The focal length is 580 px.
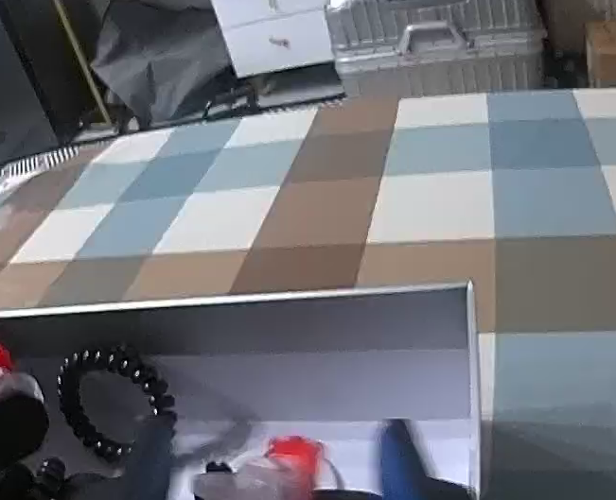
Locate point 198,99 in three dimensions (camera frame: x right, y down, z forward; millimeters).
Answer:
(-332, -463, 1722)

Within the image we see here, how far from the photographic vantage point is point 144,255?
332 mm

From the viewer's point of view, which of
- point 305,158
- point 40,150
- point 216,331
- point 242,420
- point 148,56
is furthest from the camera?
point 40,150

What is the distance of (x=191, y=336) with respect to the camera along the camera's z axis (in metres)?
0.187

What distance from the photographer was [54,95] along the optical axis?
71.17 inches

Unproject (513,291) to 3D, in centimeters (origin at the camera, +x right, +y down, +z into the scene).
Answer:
(8.8, 1.7, 23.7)

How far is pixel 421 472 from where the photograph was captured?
0.315ft

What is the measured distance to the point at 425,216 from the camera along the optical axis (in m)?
0.297

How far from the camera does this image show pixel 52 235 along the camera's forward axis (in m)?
0.385

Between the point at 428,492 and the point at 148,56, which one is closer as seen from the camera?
the point at 428,492

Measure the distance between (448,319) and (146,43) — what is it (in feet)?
6.119

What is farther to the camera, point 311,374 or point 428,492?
point 311,374

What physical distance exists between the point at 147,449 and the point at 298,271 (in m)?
0.186

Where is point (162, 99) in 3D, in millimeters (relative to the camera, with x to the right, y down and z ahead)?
(-449, -473, 1737)

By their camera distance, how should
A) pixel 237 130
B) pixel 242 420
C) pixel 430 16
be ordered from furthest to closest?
pixel 430 16
pixel 237 130
pixel 242 420

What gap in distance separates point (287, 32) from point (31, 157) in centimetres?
105.2

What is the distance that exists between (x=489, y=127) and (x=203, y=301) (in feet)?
0.825

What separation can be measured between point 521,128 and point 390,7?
94.7 cm

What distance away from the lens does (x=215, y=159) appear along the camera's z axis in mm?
413

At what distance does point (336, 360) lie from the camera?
7.04 inches

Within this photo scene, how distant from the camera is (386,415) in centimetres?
18.9

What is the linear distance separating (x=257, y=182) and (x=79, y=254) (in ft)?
0.407
